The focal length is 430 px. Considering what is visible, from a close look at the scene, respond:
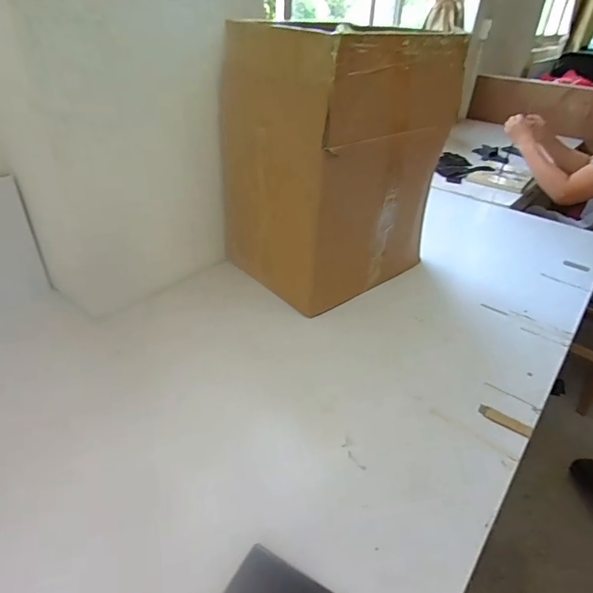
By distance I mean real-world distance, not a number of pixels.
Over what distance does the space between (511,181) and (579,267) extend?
0.581 m

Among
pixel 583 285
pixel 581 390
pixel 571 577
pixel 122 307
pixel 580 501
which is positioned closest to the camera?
pixel 122 307

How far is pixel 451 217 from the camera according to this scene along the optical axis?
4.201ft

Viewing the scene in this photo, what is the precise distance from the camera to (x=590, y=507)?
1.297 m

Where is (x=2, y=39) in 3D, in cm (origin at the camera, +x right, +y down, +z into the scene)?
(-46.2, -40.3, 66.7)

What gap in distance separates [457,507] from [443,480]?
37mm

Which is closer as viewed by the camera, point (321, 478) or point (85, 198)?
point (321, 478)

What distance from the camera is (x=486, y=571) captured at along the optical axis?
1176 millimetres

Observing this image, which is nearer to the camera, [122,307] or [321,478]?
[321,478]

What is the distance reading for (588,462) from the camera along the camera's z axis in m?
1.404

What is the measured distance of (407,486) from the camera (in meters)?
0.561

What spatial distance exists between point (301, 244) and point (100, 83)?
0.411 meters

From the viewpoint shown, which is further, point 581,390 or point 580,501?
point 581,390

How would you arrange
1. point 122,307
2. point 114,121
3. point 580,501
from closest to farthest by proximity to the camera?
point 114,121 < point 122,307 < point 580,501

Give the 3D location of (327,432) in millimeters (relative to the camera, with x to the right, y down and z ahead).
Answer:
(45, 199, 621)

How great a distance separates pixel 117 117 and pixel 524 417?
0.826 meters

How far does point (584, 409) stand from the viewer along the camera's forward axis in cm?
157.8

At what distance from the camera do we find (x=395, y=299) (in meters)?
0.871

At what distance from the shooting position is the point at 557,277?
101.1 cm

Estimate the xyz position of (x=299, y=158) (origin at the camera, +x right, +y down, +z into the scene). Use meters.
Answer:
(0.005, -0.223, 0.687)

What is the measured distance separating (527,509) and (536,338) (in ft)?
2.663

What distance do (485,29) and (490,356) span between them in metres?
2.070

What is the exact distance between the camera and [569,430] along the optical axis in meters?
1.607
